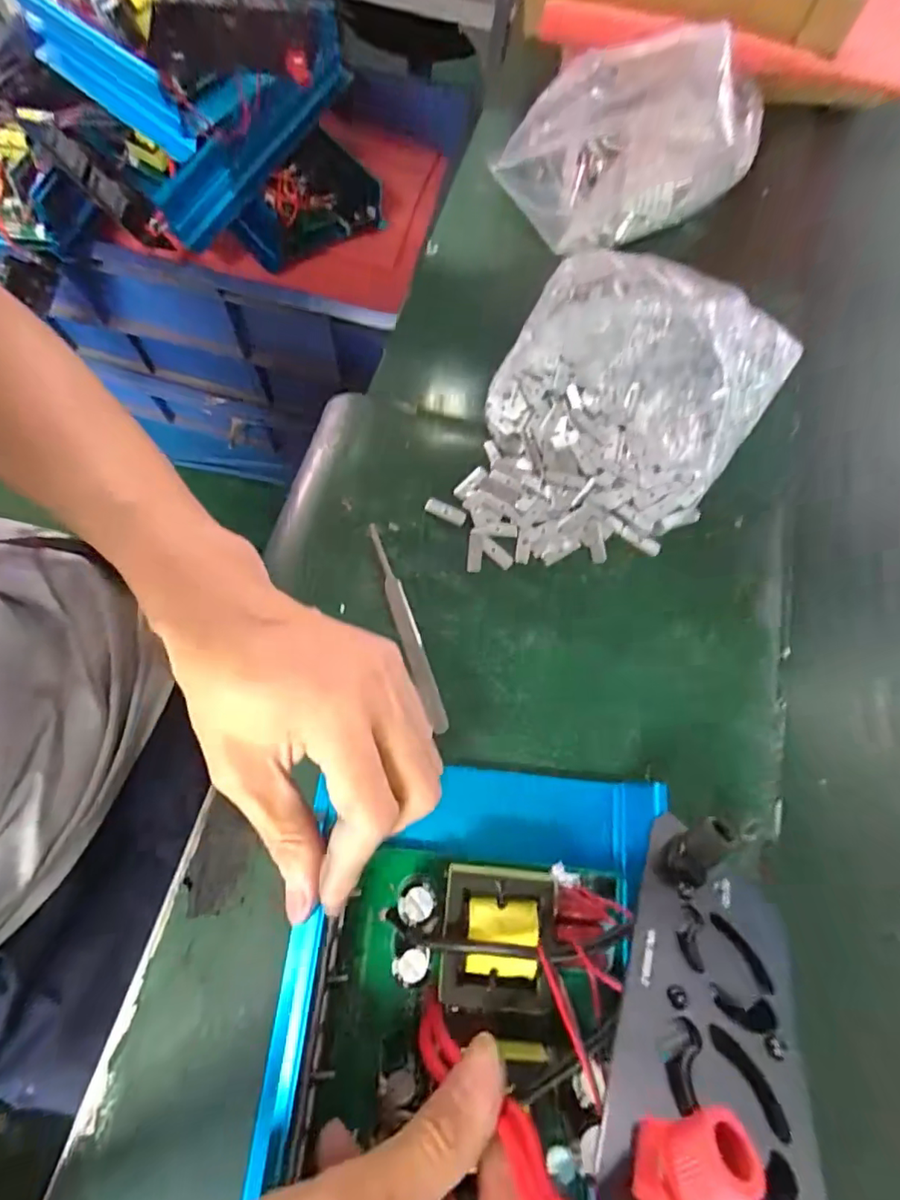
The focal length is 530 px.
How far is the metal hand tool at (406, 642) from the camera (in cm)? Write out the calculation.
Edges: (370, 523), (441, 735)
Actual span across the view ≈ 12.3 cm
Apparent span = √((441 − 370)² + (735 − 523)²) = 224 px
Depth = focal length × actual span ÷ apparent span = 530 × 12.3 ÷ 224 = 29.1 cm
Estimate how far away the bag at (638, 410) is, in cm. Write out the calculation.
Edges: (652, 255), (471, 572)
Actual span across the view ≈ 22.6 cm
Apparent span = √((652 − 471)² + (572 − 255)²) = 365 px
Depth = focal length × actual span ÷ apparent span = 530 × 22.6 ÷ 365 = 32.8 cm
